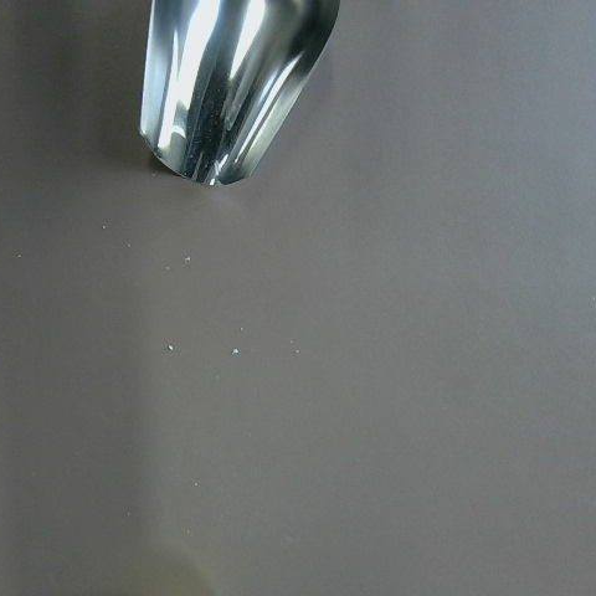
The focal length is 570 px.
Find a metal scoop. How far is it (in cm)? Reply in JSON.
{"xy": [229, 87], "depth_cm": 32.0}
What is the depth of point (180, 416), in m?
0.355
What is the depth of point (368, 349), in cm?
35.2
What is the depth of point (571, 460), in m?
0.358
